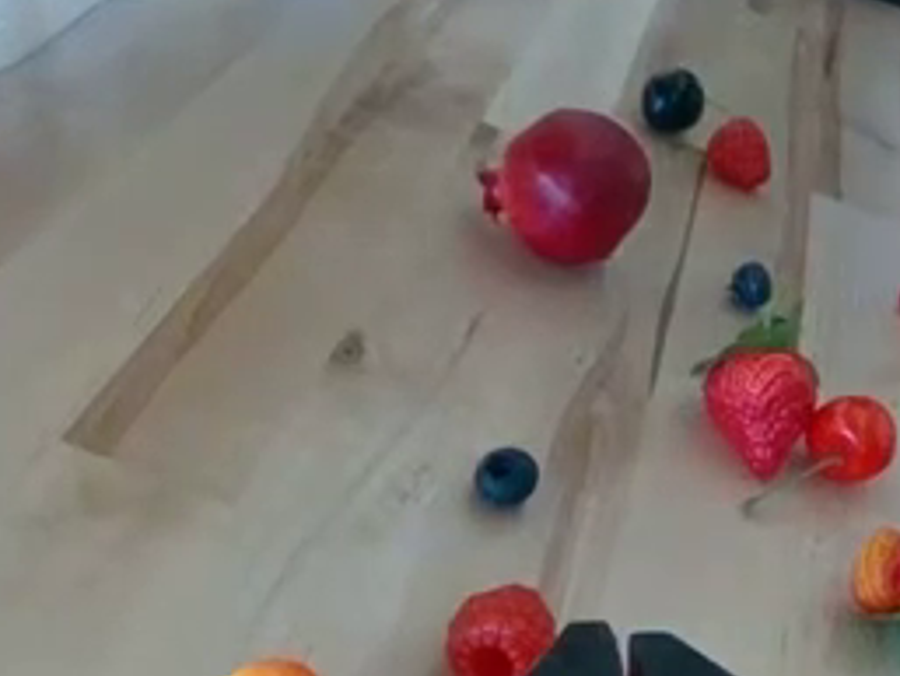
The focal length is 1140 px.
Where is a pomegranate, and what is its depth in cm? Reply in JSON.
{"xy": [569, 183], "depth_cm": 36.0}
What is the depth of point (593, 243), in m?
0.372
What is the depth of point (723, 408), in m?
0.336
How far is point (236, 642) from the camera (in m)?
0.251
